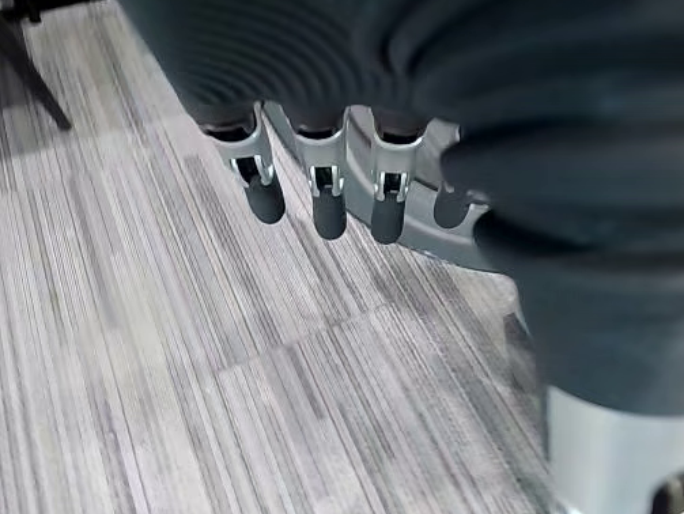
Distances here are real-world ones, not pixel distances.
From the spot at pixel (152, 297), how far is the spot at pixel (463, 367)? 47 cm
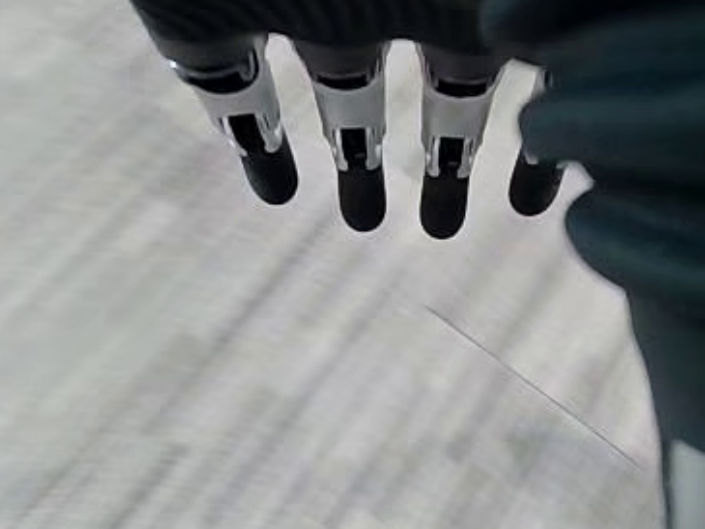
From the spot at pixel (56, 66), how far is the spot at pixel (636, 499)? 73 cm
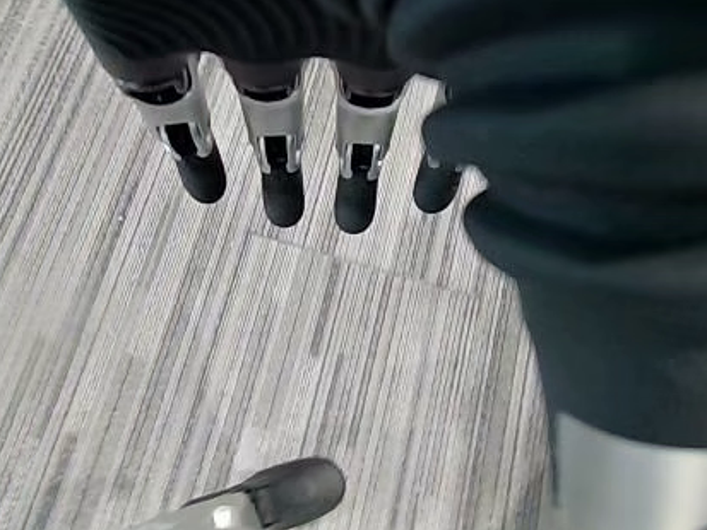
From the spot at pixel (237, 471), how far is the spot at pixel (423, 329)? 25 cm
